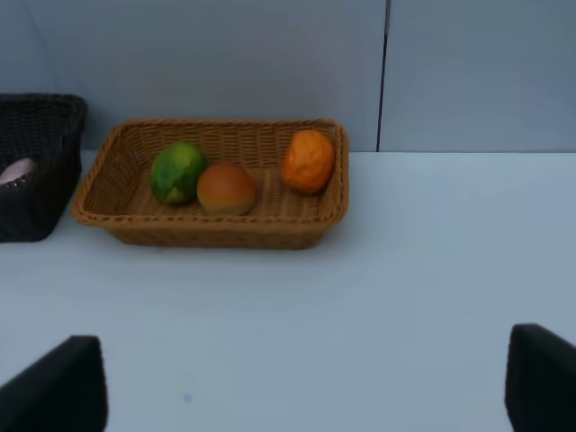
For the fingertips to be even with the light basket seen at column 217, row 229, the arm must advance 41 cm.
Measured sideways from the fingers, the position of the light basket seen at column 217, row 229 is 7 cm to the left.
